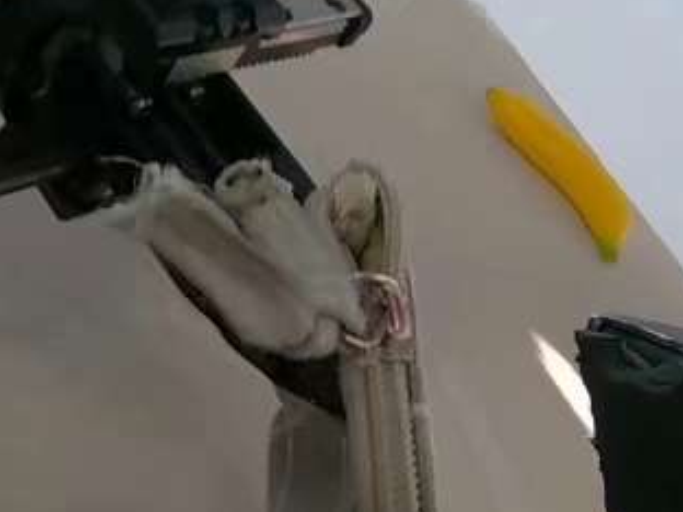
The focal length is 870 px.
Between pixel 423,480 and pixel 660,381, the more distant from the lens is pixel 423,480.
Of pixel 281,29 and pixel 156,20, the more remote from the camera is pixel 281,29.
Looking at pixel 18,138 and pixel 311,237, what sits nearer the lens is pixel 311,237.
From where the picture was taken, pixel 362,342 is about 12.7 centimetres away.
